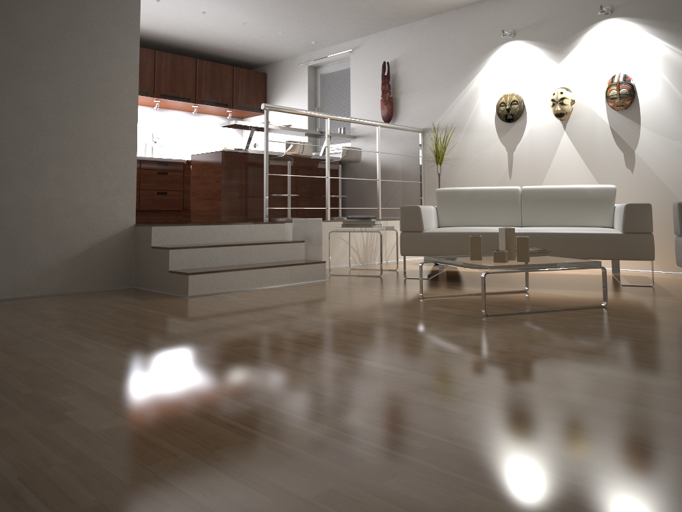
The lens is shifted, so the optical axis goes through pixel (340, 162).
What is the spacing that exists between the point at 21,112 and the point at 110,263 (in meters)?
1.17

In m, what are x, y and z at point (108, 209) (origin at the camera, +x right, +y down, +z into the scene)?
(-1.64, 0.33, 4.12)

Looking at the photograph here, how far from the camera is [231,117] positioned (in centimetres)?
923

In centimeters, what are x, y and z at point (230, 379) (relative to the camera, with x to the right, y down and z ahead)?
(-35, 69, 186)

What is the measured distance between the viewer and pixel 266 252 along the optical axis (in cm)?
446

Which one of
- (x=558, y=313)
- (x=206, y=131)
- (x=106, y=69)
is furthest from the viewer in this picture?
(x=206, y=131)

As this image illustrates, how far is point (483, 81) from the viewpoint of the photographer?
628cm

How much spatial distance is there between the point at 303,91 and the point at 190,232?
173 inches

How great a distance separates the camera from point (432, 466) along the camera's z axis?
1213 mm

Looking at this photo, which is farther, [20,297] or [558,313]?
[20,297]

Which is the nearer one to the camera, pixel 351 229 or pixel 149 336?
pixel 149 336

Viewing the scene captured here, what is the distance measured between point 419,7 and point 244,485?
5.98m

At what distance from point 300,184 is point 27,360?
16.6 ft

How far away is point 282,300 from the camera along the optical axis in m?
3.53

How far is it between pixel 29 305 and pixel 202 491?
9.04ft

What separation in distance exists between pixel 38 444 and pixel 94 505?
0.38 metres

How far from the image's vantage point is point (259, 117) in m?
9.08

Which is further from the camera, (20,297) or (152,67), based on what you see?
(152,67)

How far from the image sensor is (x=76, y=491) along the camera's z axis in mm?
1111

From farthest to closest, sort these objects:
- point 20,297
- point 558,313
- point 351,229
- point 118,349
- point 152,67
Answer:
1. point 152,67
2. point 351,229
3. point 20,297
4. point 558,313
5. point 118,349

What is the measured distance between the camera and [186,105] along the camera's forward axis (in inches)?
323

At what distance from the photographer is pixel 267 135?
17.0ft

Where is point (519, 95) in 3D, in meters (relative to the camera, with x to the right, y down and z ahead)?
(1.83, -0.69, 5.97)
